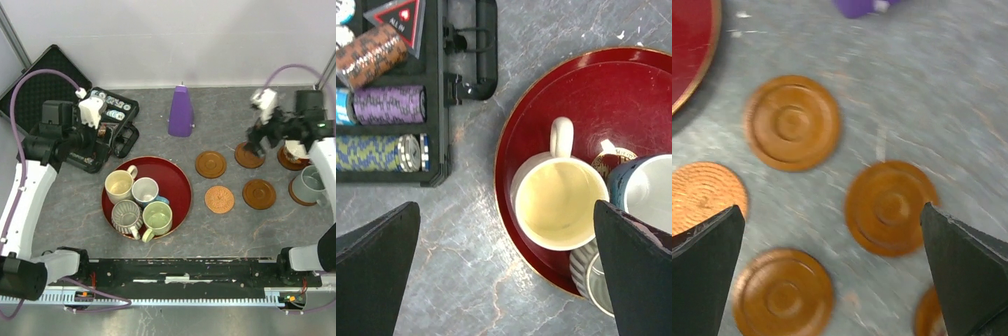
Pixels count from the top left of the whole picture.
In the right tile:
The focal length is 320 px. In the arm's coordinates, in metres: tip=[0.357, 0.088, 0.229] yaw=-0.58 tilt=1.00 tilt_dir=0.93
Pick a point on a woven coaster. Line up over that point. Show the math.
Woven coaster: pixel (700, 198)
Going straight down, the gripper lands at: (814, 212)
Offset right in the image ≈ -0.125 m
Offset up in the image ≈ 0.015 m
Image right, in the arm's axes = (cos(yaw), sin(yaw)) = (cos(-0.58), sin(-0.58)) = (0.836, -0.548)
Image up, in the arm's axes = (-sin(yaw), cos(yaw)) = (0.548, 0.836)
Move = offset right × image right + offset up × image up = -0.125 × (0.836, -0.548) + 0.015 × (0.548, 0.836) = (-0.096, 0.081) m
New position = tip + move = (0.357, 0.088) + (-0.096, 0.081) = (0.261, 0.169) m
Distance to move = √((-0.096)² + 0.081²) = 0.126 m
Lined up already (within 0.02 m)? 0.126 ≥ 0.02, so no
